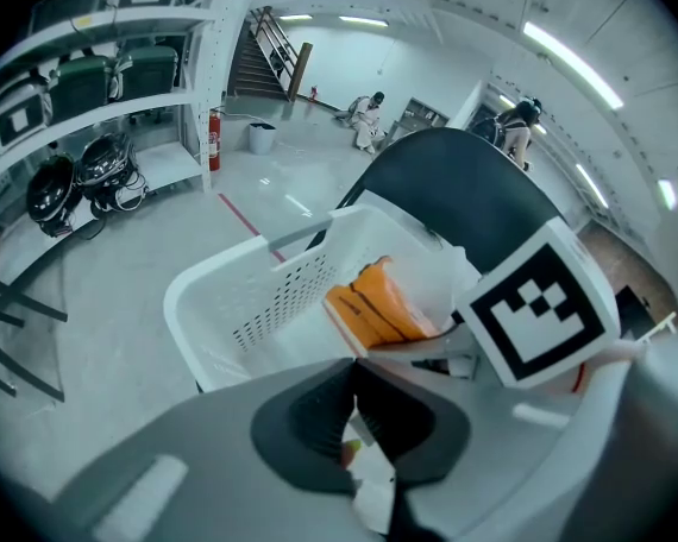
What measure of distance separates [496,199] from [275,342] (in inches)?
16.73

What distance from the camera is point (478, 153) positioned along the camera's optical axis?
205 millimetres

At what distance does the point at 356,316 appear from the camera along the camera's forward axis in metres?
0.184

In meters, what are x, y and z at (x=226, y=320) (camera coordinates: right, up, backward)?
(-0.109, -0.048, -0.157)

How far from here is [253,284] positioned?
159mm

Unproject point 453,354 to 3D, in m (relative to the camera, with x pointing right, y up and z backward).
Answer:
(0.077, -0.058, -0.101)

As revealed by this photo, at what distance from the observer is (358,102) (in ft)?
7.564

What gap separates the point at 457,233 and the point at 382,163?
0.557 ft

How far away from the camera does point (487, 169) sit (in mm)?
206

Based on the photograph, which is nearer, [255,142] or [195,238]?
[195,238]

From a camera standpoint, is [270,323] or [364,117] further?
[364,117]

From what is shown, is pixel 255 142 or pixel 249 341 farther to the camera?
pixel 255 142

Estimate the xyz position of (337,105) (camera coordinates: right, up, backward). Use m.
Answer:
(-0.108, 3.919, -3.327)

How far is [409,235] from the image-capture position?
0.737 ft

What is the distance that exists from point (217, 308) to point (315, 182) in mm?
1576

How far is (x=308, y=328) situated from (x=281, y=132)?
7.011 ft

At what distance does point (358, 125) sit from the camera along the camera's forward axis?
242.0 centimetres

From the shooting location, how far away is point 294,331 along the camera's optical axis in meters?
0.301

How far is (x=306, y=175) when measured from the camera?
150.9 cm

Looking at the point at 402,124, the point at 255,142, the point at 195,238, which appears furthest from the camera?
the point at 402,124

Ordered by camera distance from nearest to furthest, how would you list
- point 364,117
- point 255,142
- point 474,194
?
point 474,194
point 255,142
point 364,117

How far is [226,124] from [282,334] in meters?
1.829

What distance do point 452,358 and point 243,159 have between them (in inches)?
73.06
